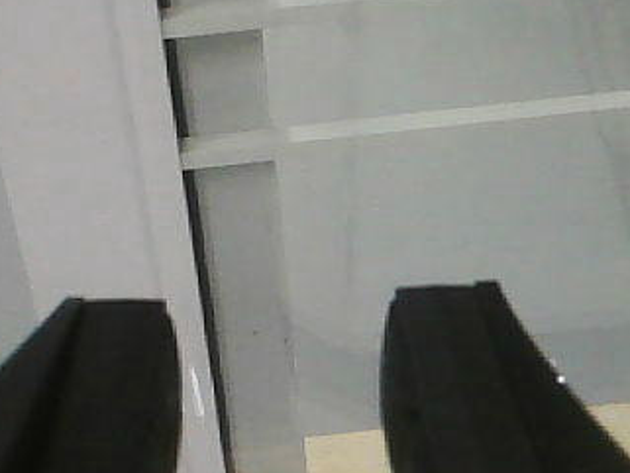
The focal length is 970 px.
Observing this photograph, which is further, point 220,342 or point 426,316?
point 220,342

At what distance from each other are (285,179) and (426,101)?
7.2 centimetres

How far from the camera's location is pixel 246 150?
42.2cm

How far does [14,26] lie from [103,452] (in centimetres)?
33.4

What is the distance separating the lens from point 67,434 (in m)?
0.093

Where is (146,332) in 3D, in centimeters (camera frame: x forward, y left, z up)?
(10.6, 1.8, -1.0)

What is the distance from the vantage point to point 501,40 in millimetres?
402

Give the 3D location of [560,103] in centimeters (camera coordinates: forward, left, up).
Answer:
(42.1, -10.6, 5.8)

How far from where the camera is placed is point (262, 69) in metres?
0.402

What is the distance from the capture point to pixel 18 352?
0.103m

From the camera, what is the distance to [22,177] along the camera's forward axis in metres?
0.418

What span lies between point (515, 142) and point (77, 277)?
0.678 feet

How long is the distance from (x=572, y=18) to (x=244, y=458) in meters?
0.283

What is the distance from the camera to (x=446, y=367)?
9.9 centimetres

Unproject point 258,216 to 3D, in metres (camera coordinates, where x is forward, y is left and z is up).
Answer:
(0.444, 0.026, 0.009)

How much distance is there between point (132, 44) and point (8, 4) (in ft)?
0.176

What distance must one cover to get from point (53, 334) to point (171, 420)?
16 mm

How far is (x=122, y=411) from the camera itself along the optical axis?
3.77 inches

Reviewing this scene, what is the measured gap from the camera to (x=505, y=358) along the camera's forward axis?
0.100 meters
